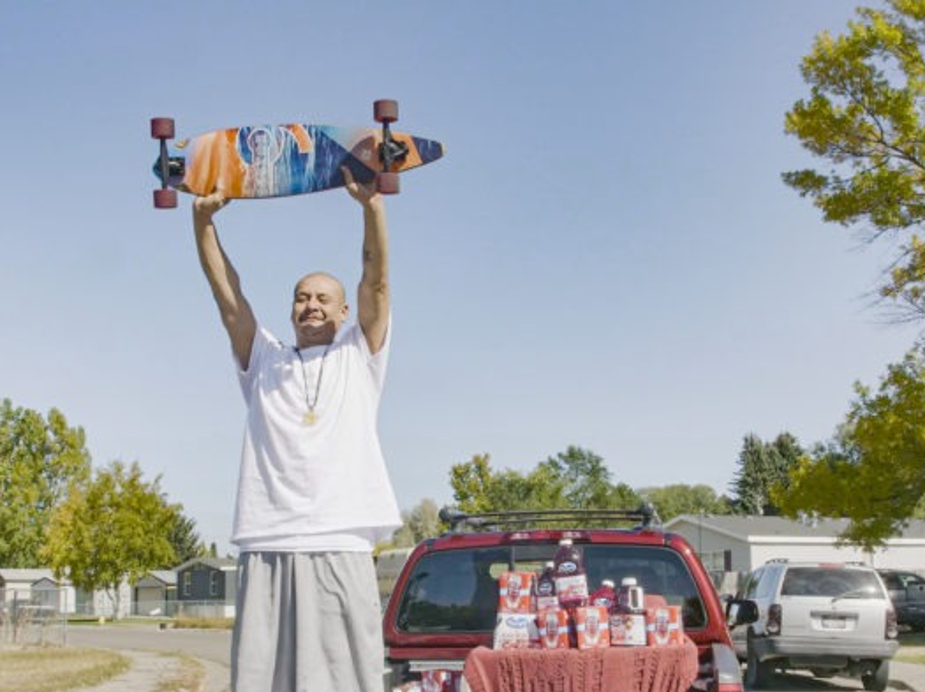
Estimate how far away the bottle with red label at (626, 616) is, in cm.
518.4
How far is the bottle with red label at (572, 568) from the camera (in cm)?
533.2
